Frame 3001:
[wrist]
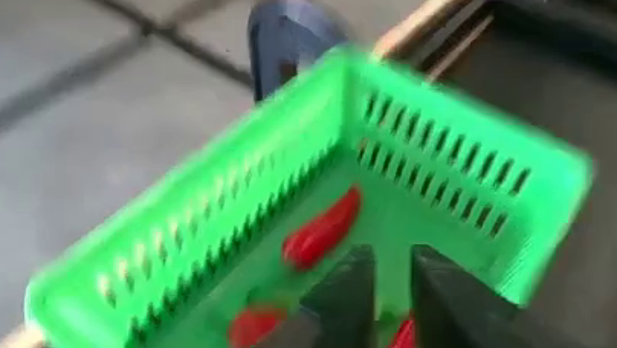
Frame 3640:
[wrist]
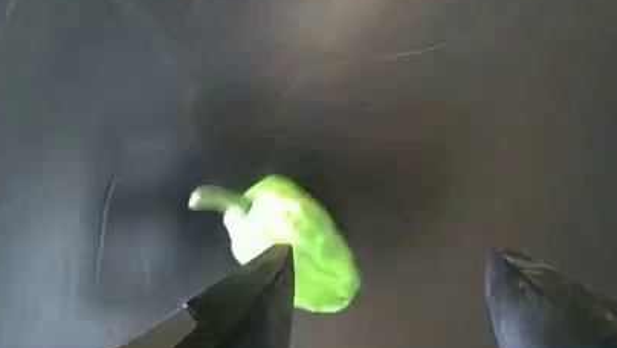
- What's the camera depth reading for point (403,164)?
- 0.14 meters
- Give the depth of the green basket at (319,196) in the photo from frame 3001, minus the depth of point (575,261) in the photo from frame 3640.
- 0.07 meters
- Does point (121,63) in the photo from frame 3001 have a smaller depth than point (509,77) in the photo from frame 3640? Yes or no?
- no
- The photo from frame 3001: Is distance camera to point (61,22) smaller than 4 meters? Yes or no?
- yes
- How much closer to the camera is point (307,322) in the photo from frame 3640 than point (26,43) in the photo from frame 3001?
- 1.66 meters
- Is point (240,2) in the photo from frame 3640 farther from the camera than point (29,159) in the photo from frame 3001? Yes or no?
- no
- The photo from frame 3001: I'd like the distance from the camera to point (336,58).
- 0.21 meters
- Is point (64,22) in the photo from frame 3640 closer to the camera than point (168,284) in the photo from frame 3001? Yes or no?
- yes
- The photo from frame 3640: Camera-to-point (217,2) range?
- 0.13 meters
